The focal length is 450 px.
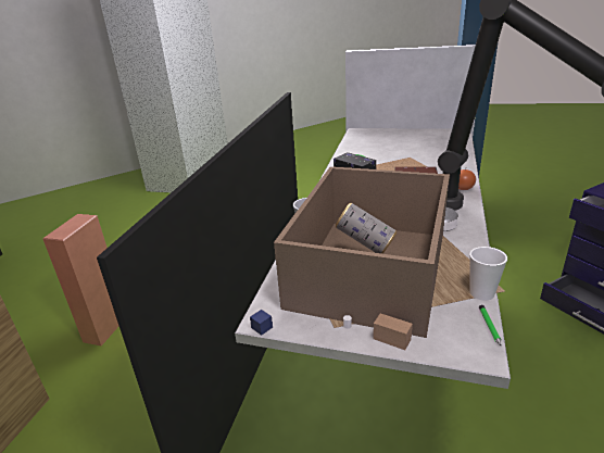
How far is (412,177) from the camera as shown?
115.0 centimetres

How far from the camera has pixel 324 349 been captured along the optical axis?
0.877 meters

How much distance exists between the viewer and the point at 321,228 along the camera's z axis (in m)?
1.166

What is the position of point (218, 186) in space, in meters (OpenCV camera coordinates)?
(-0.260, -0.125, 1.402)

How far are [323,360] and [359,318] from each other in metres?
1.090

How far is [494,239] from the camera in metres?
2.696

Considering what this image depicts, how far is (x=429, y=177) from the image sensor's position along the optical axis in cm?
113.6

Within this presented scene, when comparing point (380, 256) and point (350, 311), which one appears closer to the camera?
point (380, 256)

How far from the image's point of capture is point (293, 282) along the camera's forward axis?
0.928 meters

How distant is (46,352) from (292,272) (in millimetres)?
1707

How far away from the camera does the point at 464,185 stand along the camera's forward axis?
1.400 meters

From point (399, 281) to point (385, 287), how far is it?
0.030 meters

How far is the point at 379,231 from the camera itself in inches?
39.15

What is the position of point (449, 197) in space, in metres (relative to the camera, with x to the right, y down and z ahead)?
(0.414, -0.083, 1.314)

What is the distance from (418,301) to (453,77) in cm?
129.6

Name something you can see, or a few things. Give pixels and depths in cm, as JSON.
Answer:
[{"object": "cup", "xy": [486, 273], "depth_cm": 93.1}, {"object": "cube", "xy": [261, 322], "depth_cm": 89.7}, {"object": "box", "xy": [392, 331], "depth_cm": 85.2}, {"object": "can", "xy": [365, 228], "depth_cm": 99.7}]
